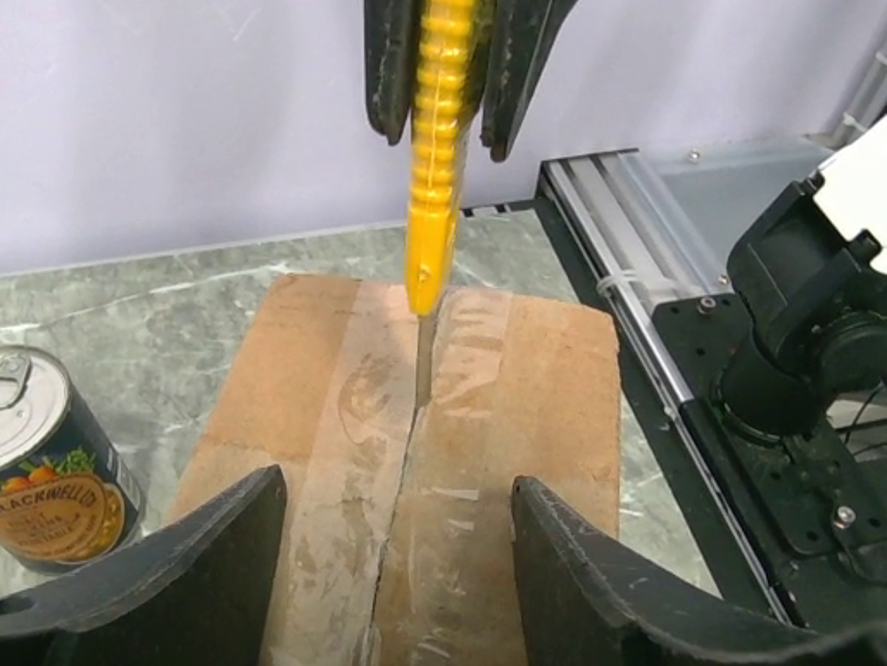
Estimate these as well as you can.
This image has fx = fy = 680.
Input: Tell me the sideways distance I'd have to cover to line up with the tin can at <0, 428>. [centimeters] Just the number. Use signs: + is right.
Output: -18.3
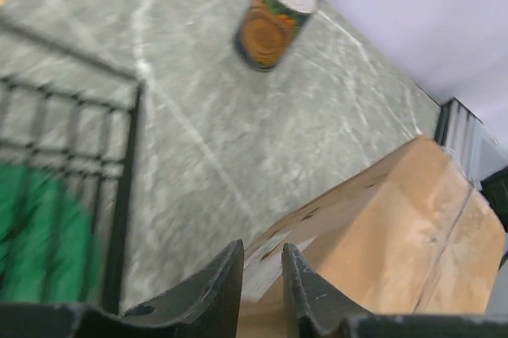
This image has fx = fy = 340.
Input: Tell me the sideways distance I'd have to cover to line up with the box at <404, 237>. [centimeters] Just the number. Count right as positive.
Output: 7.6
